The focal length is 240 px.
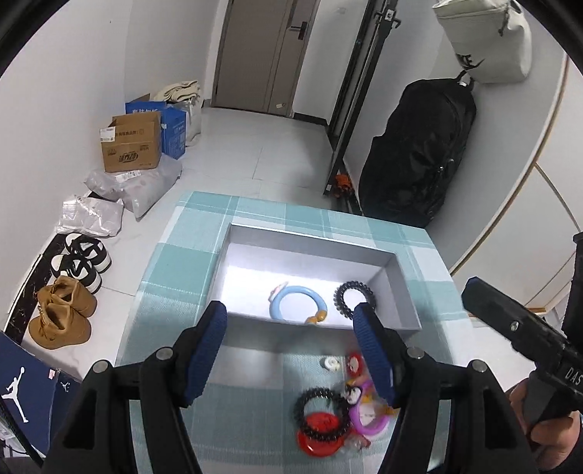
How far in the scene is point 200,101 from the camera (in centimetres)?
123.3

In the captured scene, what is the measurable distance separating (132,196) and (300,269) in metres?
0.838

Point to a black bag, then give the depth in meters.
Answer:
(416, 156), 0.458 meters

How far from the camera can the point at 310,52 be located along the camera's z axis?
1.755 m

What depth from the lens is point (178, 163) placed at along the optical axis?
3.442ft

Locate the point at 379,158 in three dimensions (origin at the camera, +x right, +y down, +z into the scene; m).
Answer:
(0.241, -0.216, 0.592)

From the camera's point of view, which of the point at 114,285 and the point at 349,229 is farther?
the point at 114,285

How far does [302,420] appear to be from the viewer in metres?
0.145

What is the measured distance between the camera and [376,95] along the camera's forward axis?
3.378 feet

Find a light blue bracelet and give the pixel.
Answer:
(298, 304)

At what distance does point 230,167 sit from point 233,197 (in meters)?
0.991

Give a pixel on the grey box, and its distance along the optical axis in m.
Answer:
[251,334], 0.172 m

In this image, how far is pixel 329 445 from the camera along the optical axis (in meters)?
0.134

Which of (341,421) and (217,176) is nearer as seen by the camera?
(341,421)

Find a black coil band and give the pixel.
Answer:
(353, 296)

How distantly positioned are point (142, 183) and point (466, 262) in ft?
3.692

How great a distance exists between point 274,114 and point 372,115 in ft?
4.758

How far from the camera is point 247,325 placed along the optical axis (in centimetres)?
16.0

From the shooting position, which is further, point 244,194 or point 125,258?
point 244,194

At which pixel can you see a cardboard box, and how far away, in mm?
[132, 144], 765 mm

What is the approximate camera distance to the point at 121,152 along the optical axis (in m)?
0.763

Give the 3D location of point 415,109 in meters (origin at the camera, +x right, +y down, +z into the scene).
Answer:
(0.299, -0.312, 0.455)
